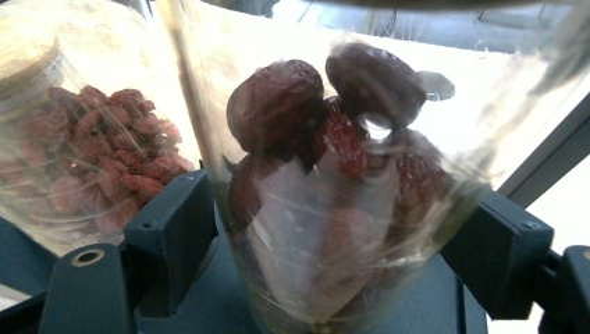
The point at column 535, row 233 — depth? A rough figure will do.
0.06 m
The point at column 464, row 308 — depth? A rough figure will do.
0.15 m
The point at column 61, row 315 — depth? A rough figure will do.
0.05 m
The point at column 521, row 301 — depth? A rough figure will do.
0.07 m
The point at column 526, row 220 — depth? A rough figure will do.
0.07 m
